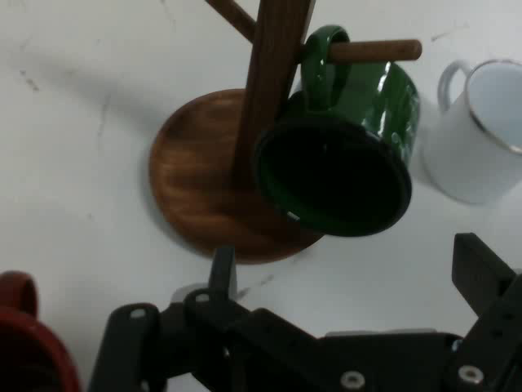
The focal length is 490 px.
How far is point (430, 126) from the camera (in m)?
0.430
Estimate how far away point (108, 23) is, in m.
0.422
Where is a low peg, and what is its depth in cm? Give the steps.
Pixel: (372, 51)
Edges: (328, 53), (421, 49)
Span in the image = √((421 - 328)² + (53 - 49)²) = 93 px
True span ≈ 4.4 cm
Depth = focal length × true span / span in the image = 490 × 4.4 / 93 = 23.2 cm
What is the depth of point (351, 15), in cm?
47.9
